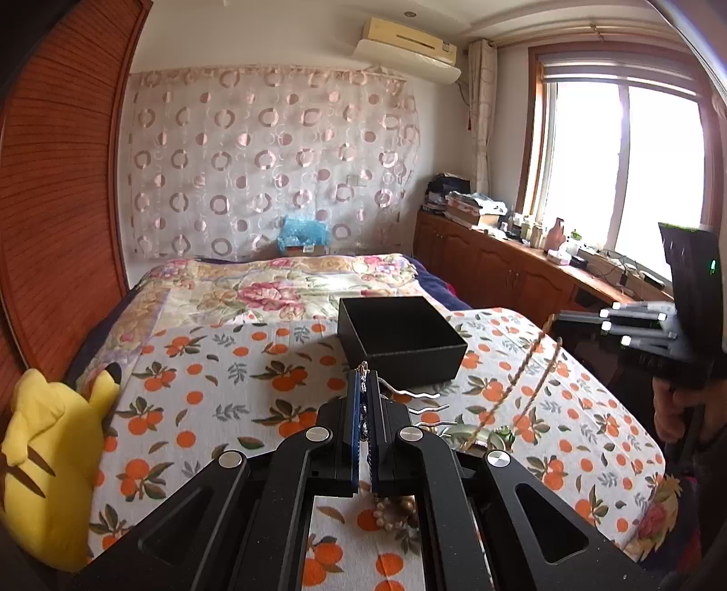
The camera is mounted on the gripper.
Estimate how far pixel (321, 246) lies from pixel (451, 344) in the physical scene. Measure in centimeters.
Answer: 175.8
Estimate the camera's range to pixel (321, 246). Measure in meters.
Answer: 1.973
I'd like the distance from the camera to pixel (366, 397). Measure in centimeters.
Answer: 10.7
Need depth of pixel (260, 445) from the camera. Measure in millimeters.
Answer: 224
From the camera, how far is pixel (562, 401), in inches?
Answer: 12.1
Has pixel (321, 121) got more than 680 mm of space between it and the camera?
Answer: yep
